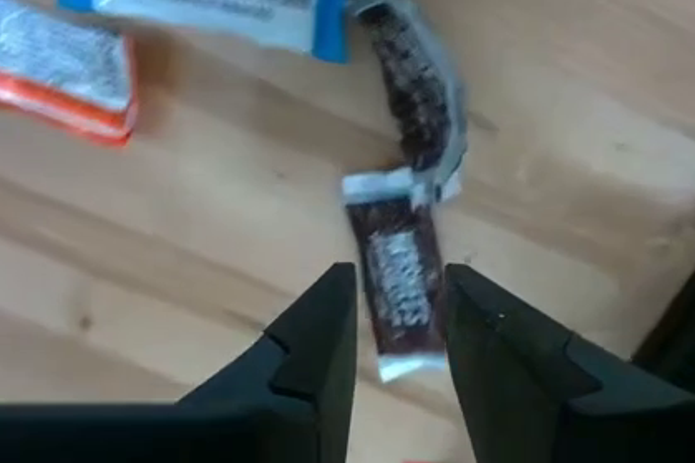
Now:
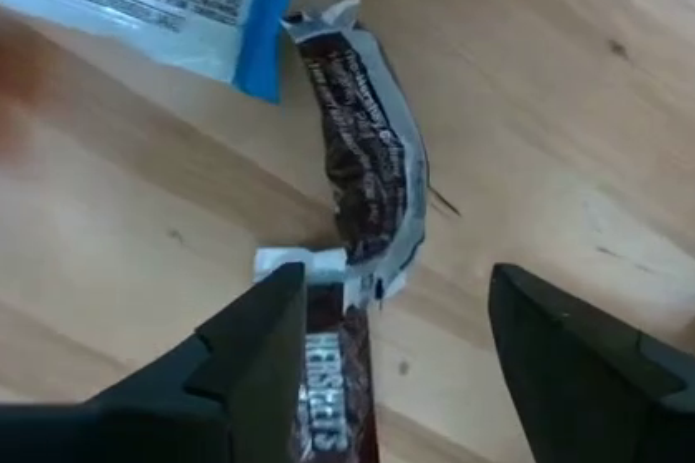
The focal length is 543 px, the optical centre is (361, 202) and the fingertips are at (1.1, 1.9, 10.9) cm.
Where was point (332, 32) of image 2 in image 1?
[380, 2]
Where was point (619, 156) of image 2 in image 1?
[624, 67]
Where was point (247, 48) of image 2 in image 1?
[320, 25]
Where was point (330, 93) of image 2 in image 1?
[385, 48]
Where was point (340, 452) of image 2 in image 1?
[424, 325]
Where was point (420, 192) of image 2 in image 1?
[461, 112]
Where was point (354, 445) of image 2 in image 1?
[433, 320]
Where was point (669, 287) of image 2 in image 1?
[682, 173]
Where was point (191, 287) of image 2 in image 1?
[297, 216]
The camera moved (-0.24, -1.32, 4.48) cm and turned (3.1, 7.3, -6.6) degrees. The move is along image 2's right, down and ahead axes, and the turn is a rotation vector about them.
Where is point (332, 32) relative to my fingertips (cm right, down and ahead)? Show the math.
Same point in image 1: (380, 2)
Lens distortion: small
Without the rotation = (380, 2) rotated by (-3.1, -7.3, 6.6) degrees = (332, 34)
Disparity in y = 34 − 32 = 2 px, too small to triangulate
Estimated depth ≈ 11.6 cm
Right of the camera = (x − centre x) × depth / focal length = (332 − 361) × 11.6 / 543 = -0.6 cm
Down from the camera = (y − centre y) × depth / focal length = (32 − 202) × 11.6 / 543 = -3.6 cm
From the fingertips = (right, down, depth) − fingertips = (-0.6, -3.6, 11.6) − (1.1, 1.9, 10.9) = (-1.7, -5.5, 0.7) cm
Between the fingers? no
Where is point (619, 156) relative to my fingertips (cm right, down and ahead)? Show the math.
Same point in image 1: (624, 67)
Lens distortion: small
Without the rotation = (624, 67) rotated by (-3.1, -7.3, 6.6) degrees = (552, 129)
Disparity in x = 552 − 619 = -67 px
Pixels from centre = 552 − 361 = 191 px
Depth = (focal length × move right − pixels from centre × move ahead) / disparity = (543 × (-0.24) − 191 × 4.48) / (-67) = (-130.32 − 855.68) / (-67) = -986 / (-67) = 14.7 cm
Right of the camera = (x − centre x) × depth / focal length = (619 − 361) × 14.7 / 543 = 7.0 cm
Down from the camera = (y − centre y) × depth / focal length = (156 − 202) × 14.7 / 543 = -1.2 cm
From the fingertips = (right, down, depth) − fingertips = (7.0, -1.2, 14.7) − (1.1, 1.9, 10.9) = (5.9, -3.1, 3.8) cm
Between the fingers? no
